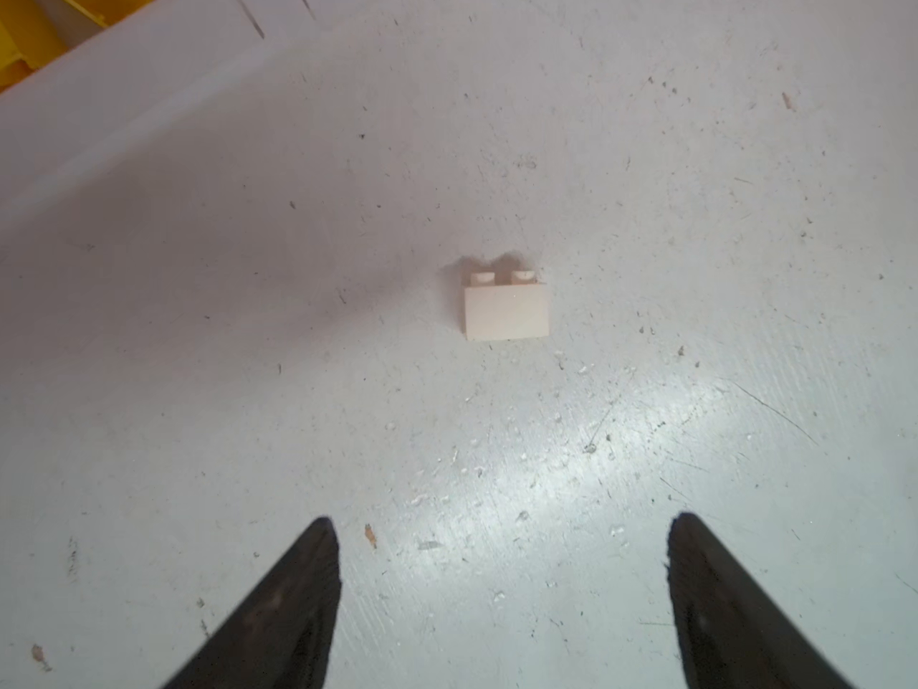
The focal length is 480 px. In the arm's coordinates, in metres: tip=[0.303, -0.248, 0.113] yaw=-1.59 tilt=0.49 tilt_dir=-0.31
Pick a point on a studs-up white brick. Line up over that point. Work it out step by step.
Studs-up white brick: pixel (504, 309)
Where the gripper would land: (453, 410)
Offset right in the picture ~ 0.018 m
Offset up in the picture ~ 0.039 m
Picture right, in the arm's axes = (cos(yaw), sin(yaw)) = (cos(-1.59), sin(-1.59)) = (-0.019, -1.000)
Picture up, in the arm's axes = (-sin(yaw), cos(yaw)) = (1.000, -0.019)
Move = offset right * picture right + offset up * picture up = 0.018 * (-0.019, -1.000) + 0.039 * (1.000, -0.019) = (0.039, -0.019) m
Goal = tip + move = (0.303, -0.248) + (0.039, -0.019) = (0.342, -0.267) m
Length of the move = sqrt(0.039**2 + (-0.019)**2) = 0.043 m
Lined up before moving (within 0.02 m)? 0.043 >= 0.02, so no
